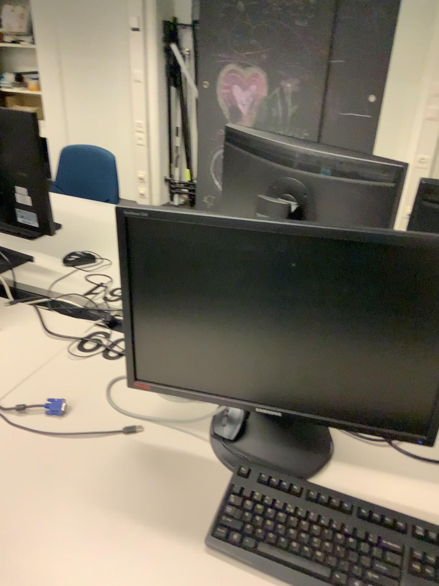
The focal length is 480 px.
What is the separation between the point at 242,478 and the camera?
846 millimetres

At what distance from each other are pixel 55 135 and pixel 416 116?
3.16 meters

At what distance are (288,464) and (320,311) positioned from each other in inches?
12.7

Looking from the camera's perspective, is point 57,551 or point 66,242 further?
point 66,242

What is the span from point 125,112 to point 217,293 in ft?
12.4

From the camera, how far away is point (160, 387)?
106 centimetres

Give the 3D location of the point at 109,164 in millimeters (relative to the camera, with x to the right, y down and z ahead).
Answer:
(-516, -576, 2295)

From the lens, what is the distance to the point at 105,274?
1584mm

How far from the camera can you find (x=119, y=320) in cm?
138

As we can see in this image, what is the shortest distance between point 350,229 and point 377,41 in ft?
10.3

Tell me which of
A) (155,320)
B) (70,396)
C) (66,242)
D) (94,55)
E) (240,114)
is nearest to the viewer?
(155,320)

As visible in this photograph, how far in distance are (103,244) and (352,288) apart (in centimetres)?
123

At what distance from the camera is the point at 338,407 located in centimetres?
84

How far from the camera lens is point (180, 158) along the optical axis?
434 cm

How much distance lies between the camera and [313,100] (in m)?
3.60

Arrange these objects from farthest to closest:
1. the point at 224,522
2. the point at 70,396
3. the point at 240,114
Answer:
the point at 240,114, the point at 70,396, the point at 224,522

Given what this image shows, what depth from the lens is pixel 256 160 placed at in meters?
1.38

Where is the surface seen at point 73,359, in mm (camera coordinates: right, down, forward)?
(-356, 178, 1186)

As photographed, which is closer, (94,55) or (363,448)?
(363,448)

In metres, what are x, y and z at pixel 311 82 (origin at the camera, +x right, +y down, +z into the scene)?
(0.68, -1.50, 3.56)

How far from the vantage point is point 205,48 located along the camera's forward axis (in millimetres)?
3742

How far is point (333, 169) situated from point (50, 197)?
1.54m

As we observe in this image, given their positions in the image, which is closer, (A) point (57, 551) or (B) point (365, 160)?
(A) point (57, 551)
